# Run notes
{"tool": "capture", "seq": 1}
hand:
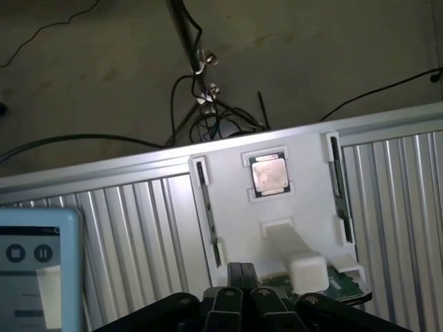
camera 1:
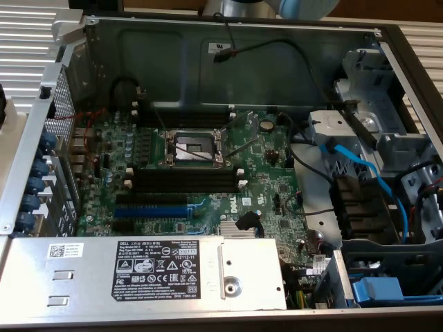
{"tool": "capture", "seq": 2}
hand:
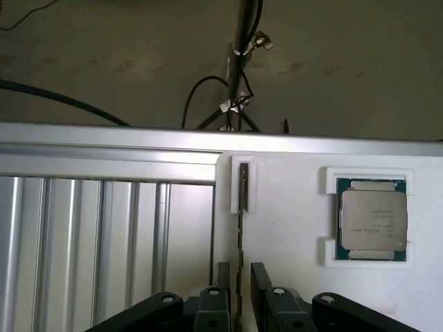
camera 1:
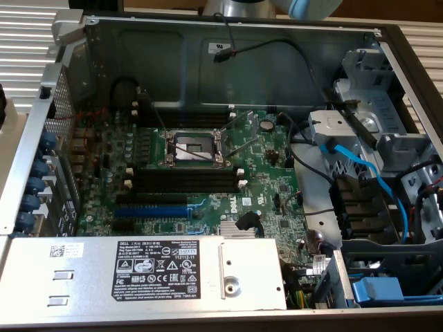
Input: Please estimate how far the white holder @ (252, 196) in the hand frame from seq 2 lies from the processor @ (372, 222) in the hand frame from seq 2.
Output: approx 7.9 centimetres
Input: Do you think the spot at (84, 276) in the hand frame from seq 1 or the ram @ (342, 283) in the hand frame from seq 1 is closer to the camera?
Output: Closer: the ram @ (342, 283) in the hand frame from seq 1
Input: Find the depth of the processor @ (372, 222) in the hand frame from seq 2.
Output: 17.0 centimetres.
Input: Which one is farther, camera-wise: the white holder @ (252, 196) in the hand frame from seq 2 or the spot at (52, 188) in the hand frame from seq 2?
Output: The spot at (52, 188) in the hand frame from seq 2 sits farther back.
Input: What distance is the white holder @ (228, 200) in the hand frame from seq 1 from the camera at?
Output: I'd say 35.9 centimetres.
